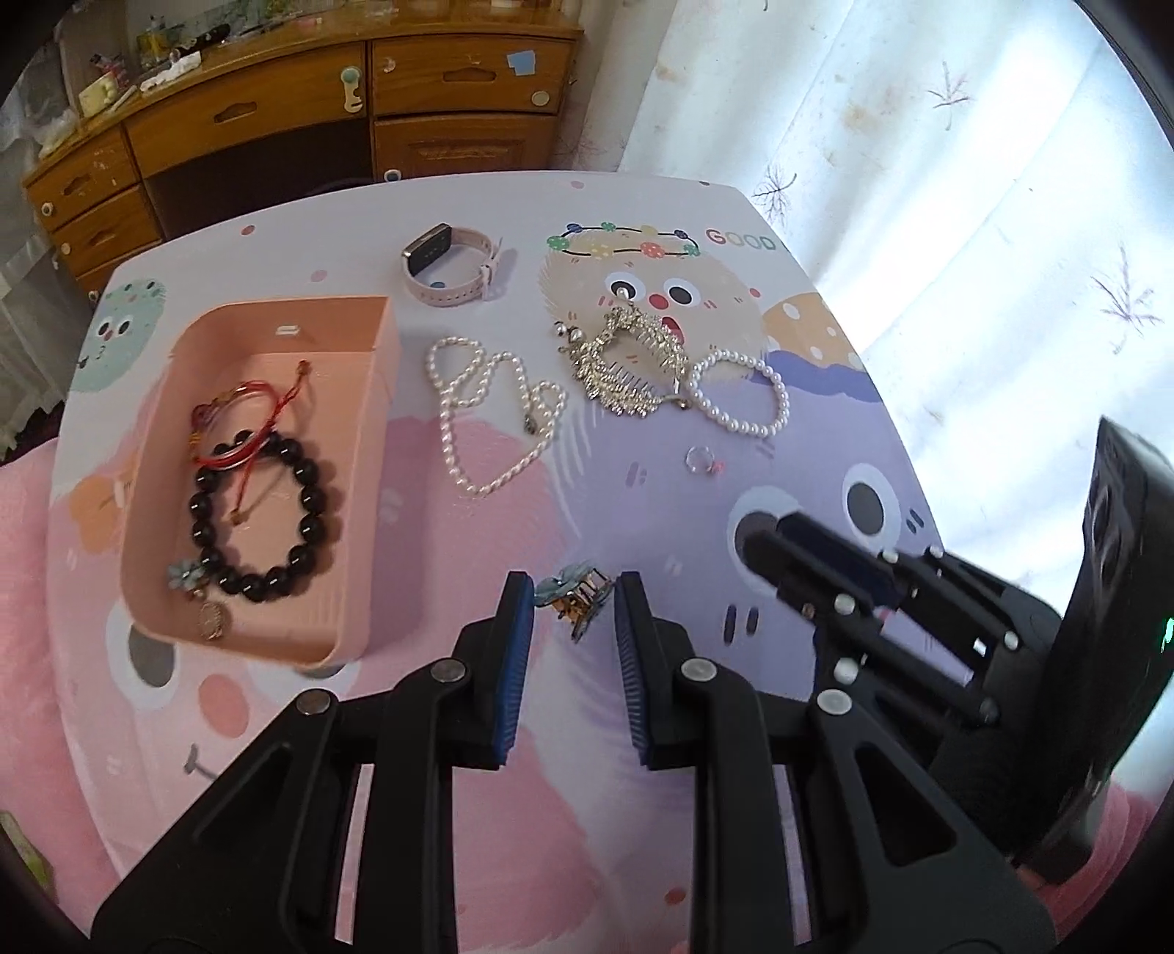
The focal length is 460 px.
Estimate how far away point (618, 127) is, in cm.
47.9
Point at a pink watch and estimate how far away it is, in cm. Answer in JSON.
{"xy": [452, 265], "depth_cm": 28.5}
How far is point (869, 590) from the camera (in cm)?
13.6
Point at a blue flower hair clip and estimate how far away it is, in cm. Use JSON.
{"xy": [577, 591], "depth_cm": 13.0}
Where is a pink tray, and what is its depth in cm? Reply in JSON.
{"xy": [382, 382], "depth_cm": 21.2}
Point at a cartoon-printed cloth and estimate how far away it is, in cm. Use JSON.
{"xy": [808, 456], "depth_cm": 28.4}
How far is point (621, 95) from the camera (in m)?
0.449
